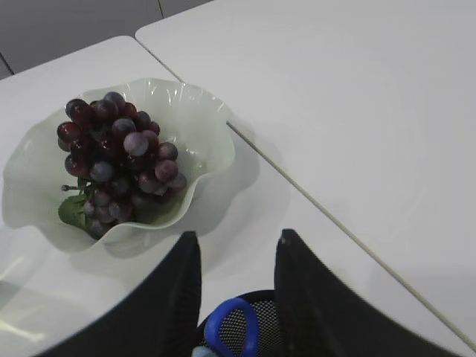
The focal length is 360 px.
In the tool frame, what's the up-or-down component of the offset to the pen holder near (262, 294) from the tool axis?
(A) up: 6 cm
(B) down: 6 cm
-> (B) down: 6 cm
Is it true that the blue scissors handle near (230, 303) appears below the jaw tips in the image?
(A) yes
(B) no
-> (A) yes
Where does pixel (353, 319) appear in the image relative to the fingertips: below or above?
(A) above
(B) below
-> (B) below
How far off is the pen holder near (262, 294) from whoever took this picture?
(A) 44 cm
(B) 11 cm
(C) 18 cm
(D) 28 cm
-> (C) 18 cm
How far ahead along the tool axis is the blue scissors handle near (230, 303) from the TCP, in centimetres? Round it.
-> 3 cm
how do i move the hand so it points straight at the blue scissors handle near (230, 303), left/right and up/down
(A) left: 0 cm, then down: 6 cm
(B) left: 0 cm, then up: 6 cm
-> (A) left: 0 cm, then down: 6 cm
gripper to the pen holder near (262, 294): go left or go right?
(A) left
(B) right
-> (B) right
